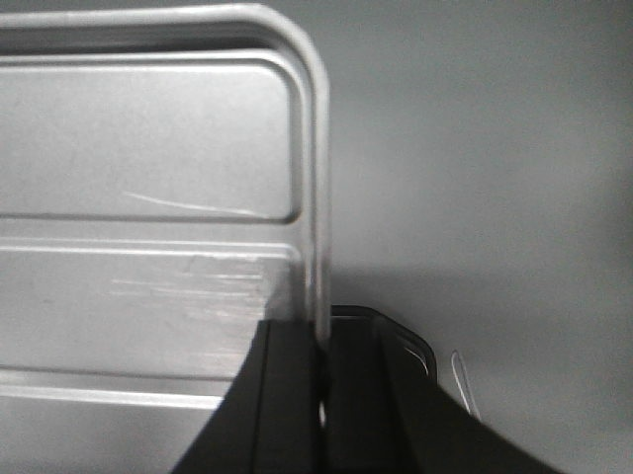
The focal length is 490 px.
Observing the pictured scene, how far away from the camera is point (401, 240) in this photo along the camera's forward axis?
1002mm

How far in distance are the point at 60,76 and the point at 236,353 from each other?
91 mm

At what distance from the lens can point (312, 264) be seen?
119mm

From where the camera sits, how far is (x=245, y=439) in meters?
0.071

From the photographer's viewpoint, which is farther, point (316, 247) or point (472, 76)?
point (472, 76)

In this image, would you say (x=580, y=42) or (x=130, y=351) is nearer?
(x=130, y=351)

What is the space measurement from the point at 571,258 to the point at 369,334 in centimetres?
102.1

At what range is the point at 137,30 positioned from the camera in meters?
0.110

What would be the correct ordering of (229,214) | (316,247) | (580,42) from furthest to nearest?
1. (580,42)
2. (229,214)
3. (316,247)

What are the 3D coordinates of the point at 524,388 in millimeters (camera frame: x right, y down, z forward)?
(420, 340, 984)

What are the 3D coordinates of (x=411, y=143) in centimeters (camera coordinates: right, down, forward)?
(19.7, -15.5, 99.5)

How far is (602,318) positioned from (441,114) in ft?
1.716

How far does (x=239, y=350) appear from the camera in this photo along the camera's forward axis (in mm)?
145

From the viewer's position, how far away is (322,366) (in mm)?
99

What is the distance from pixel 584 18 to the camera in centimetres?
97.3

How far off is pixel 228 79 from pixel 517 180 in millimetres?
976

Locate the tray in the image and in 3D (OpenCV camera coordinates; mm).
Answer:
(149, 148), at (-48, -21, 143)

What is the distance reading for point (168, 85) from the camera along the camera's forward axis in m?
0.119
